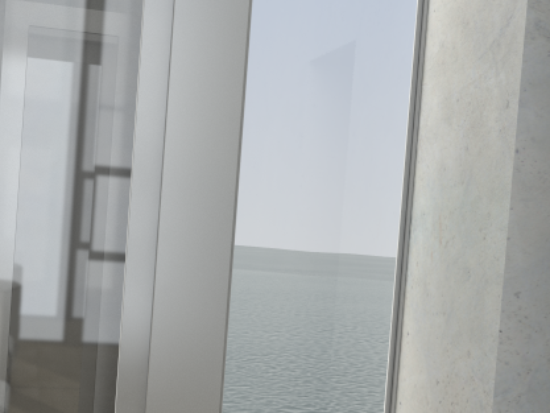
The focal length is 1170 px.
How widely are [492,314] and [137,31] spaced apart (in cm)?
153

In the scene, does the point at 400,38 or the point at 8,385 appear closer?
the point at 8,385

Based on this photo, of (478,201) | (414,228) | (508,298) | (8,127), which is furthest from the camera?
(414,228)

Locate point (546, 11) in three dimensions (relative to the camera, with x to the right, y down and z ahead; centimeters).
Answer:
(79, -57, 338)

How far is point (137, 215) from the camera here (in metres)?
3.98

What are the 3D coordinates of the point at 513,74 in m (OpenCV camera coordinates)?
(0.70, -0.39, 3.42)

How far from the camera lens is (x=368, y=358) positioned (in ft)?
13.9

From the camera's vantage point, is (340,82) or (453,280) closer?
(453,280)

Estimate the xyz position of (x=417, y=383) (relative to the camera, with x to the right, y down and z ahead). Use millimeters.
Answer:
(495, 615, 4021)

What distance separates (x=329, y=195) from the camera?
421 cm

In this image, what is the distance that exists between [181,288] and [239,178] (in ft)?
1.47

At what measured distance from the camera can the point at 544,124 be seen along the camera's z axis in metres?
3.38

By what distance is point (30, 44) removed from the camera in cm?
392

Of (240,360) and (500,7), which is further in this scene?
(240,360)

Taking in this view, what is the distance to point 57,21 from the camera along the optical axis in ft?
12.9

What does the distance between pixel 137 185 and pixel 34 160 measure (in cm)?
34

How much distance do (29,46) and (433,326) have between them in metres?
1.61

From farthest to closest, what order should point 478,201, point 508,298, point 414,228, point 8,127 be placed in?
point 414,228
point 8,127
point 478,201
point 508,298

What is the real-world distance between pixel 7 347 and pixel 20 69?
2.98 feet

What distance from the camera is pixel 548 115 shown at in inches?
133

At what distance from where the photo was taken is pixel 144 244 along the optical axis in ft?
13.1

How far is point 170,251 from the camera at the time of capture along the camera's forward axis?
157 inches

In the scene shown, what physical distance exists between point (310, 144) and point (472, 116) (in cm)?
70
